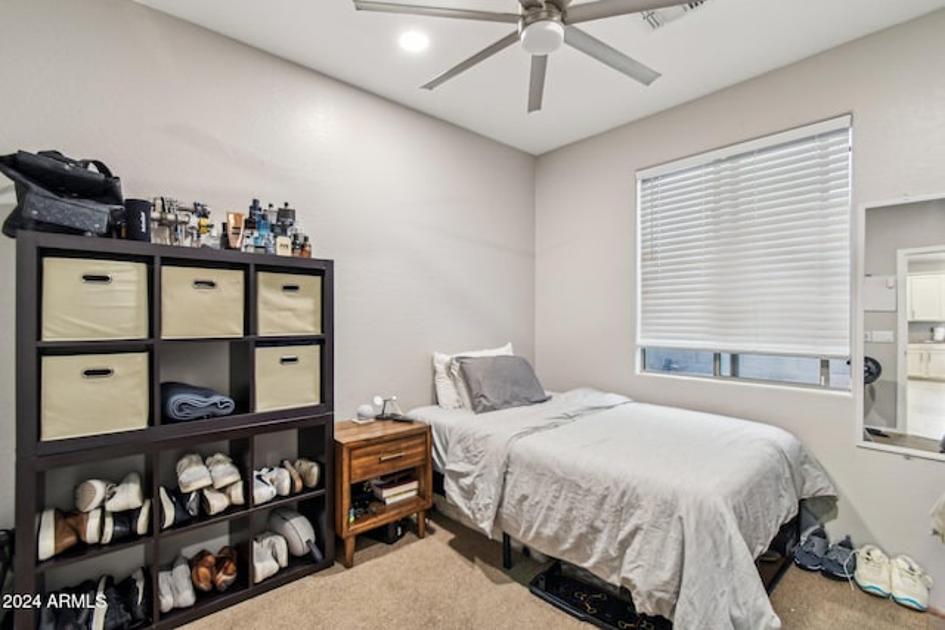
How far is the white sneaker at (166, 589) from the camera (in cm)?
181.6
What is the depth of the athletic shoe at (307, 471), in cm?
223.4
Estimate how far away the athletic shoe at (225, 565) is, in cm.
199.3
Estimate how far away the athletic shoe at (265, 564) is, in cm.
206.4
